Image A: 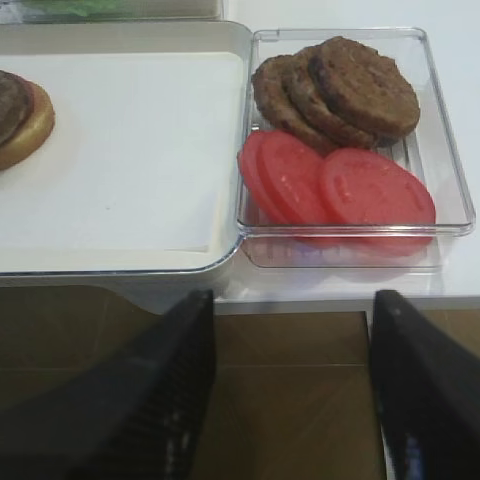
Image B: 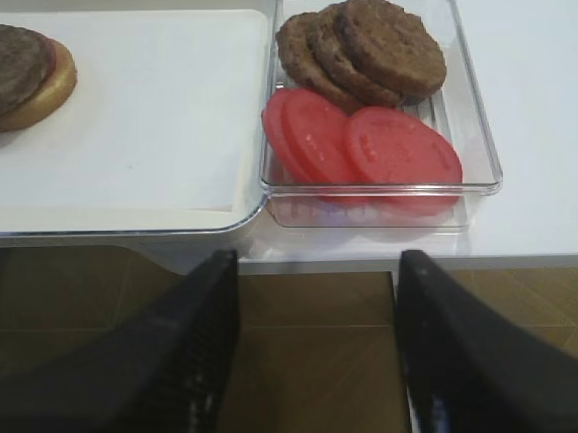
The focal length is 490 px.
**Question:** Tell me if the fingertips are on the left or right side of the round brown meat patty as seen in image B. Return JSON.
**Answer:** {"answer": "left"}

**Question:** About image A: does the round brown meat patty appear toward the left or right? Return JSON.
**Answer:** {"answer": "right"}

